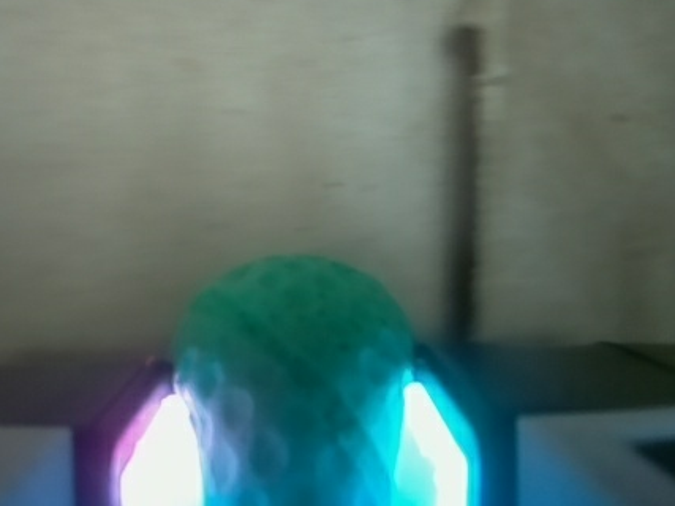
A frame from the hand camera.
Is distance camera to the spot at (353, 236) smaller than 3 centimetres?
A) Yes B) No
B

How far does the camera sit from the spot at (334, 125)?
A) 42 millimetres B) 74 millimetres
B

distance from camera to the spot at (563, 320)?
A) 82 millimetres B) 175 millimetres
A

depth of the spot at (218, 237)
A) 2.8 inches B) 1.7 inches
A

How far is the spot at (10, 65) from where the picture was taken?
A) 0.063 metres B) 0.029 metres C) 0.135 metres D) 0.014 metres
A

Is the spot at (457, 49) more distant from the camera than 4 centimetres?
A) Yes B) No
A

